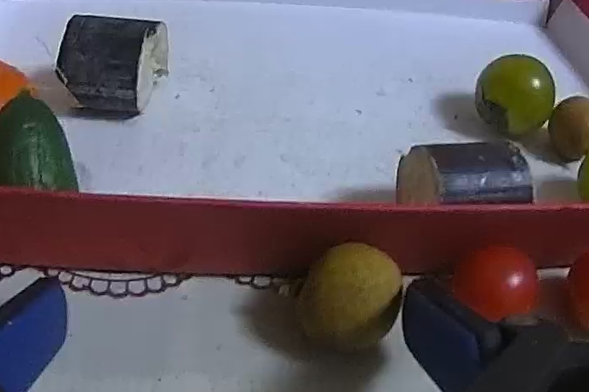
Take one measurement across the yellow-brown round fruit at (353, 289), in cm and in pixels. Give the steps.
Actual size ≈ 2.7 cm
Edge pixels: (328, 346), (373, 247)
Size in pixels = √((373 - 328)² + (346 - 247)²) = 109 px
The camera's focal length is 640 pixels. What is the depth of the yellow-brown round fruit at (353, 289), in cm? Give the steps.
Distance from the camera = focal length · actual size / size in pixels = 640 · 2.7 / 109 = 15.9 cm
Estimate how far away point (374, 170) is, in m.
0.22
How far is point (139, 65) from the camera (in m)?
0.22
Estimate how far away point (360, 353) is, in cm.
16.1
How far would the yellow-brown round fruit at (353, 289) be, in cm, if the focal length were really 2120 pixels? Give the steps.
Distance from the camera = focal length · actual size / size in pixels = 2120 · 2.7 / 109 = 52.5 cm
